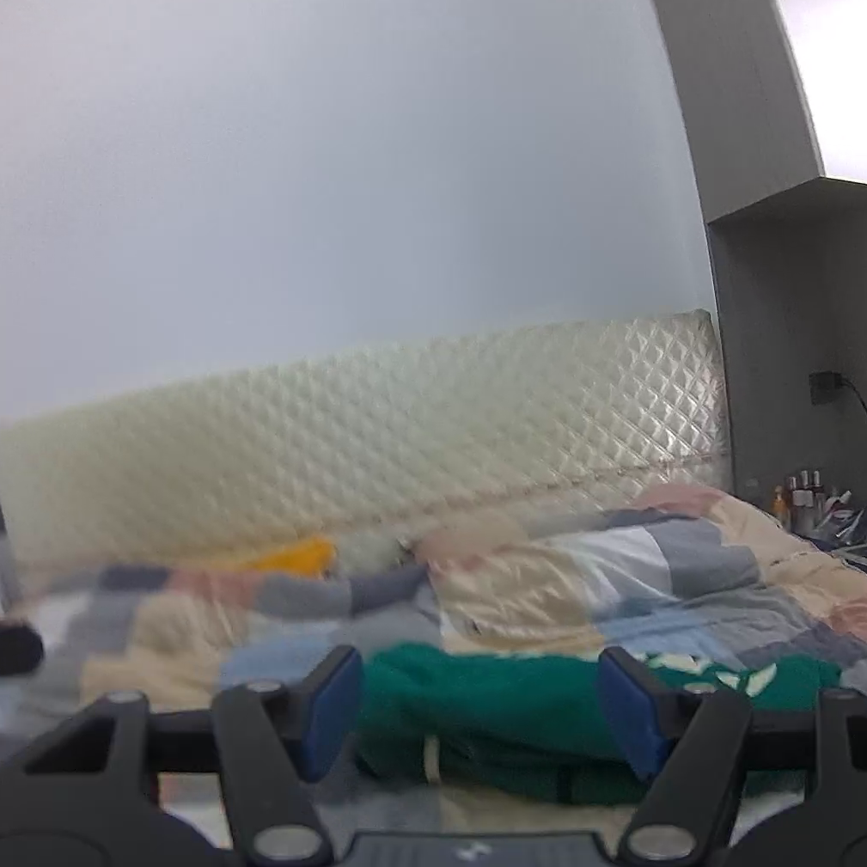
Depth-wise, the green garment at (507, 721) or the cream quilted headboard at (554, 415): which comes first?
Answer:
green garment
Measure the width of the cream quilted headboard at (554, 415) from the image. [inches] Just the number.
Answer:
15.5
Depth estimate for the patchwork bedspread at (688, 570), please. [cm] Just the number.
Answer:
100.5
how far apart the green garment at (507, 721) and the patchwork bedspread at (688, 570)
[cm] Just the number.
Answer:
57.5
